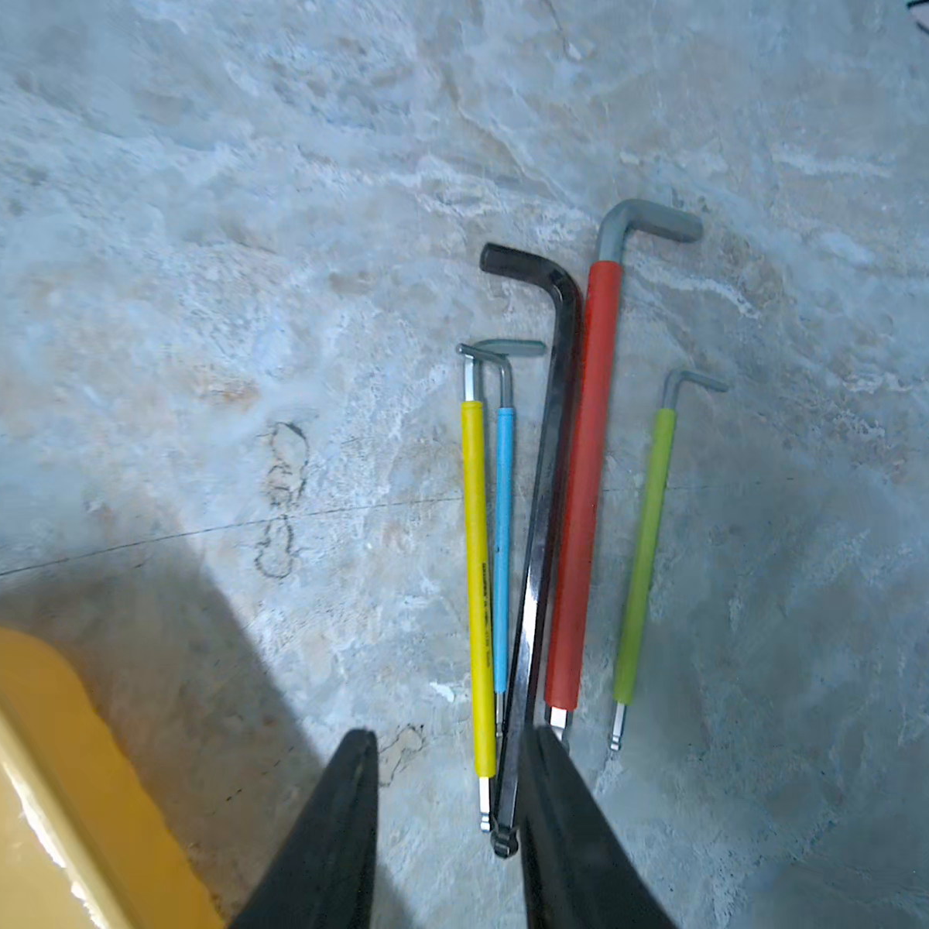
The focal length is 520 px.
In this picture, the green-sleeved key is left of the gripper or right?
right

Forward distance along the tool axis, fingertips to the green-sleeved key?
14.8 centimeters

